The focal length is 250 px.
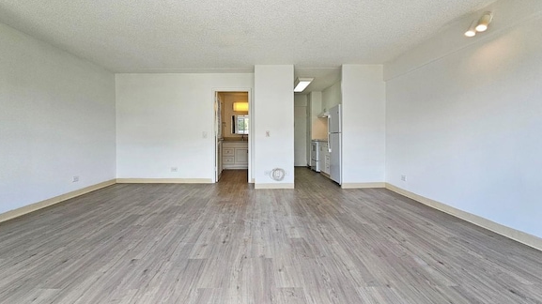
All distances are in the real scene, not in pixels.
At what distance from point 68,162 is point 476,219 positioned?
612 centimetres

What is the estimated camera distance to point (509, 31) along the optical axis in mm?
2670

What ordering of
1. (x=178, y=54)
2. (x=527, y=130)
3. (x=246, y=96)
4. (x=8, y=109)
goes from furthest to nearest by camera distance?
(x=246, y=96) > (x=178, y=54) > (x=8, y=109) > (x=527, y=130)

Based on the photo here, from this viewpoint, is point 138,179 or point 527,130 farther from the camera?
point 138,179

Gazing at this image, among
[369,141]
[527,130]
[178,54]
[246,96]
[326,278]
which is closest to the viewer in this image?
[326,278]

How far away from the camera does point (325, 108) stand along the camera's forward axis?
7665 millimetres

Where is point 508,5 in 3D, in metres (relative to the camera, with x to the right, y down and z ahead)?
(2.43, -1.51, 2.61)

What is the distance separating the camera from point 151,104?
5685 millimetres

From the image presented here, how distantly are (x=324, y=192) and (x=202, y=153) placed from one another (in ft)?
9.51

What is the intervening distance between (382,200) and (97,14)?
482cm

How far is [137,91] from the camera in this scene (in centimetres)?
567

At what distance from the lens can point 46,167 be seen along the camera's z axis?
3736 millimetres

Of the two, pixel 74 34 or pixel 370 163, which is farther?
pixel 370 163

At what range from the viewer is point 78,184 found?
444cm

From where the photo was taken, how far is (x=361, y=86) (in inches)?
205

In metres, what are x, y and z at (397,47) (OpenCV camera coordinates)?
(2.08, -1.72, 4.14)

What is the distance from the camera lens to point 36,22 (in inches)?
120

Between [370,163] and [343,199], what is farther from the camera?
[370,163]

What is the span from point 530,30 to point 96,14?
4622 millimetres

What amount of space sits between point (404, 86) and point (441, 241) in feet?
9.84

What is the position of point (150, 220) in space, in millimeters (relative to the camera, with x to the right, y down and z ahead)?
(-1517, 870, 3085)

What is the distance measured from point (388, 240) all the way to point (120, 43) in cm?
457

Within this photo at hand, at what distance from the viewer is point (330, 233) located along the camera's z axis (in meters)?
2.73
